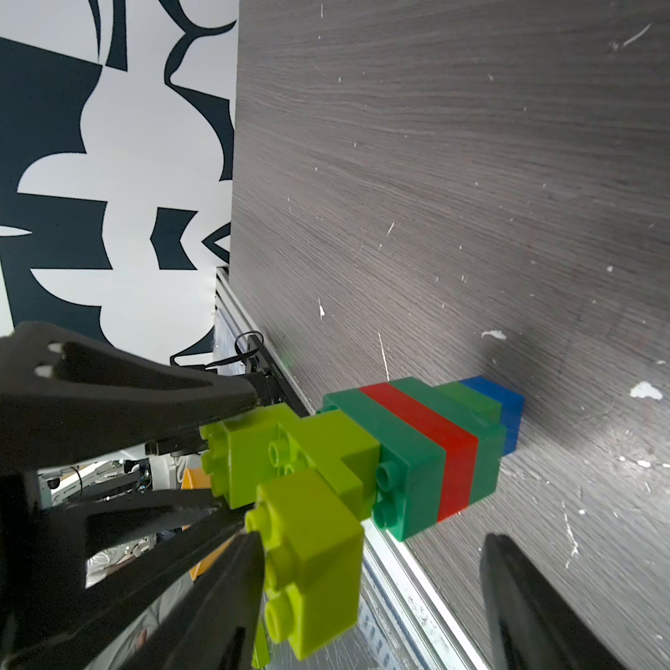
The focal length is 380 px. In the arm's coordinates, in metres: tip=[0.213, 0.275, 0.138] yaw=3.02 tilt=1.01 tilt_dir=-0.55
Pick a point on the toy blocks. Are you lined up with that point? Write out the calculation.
Toy blocks: pixel (419, 459)
Going straight down, the gripper lands at: (619, 444)
Gap right in the picture ~ -0.029 m
Gap up in the picture ~ 0.004 m
Picture right, in the arm's axes = (cos(yaw), sin(yaw)) = (cos(3.02), sin(3.02)) = (-0.993, 0.121)
Picture up, in the arm's axes = (-sin(yaw), cos(yaw)) = (-0.121, -0.993)
Move = gap right * picture right + gap up * picture up = -0.029 * (-0.993, 0.121) + 0.004 * (-0.121, -0.993) = (0.028, -0.007) m
Target = tip + move = (0.213, 0.275) + (0.028, -0.007) = (0.241, 0.268) m
Distance to move = sqrt(0.028**2 + (-0.007)**2) = 0.029 m
Lined up (within 0.02 m)? 0.029 >= 0.02, so no
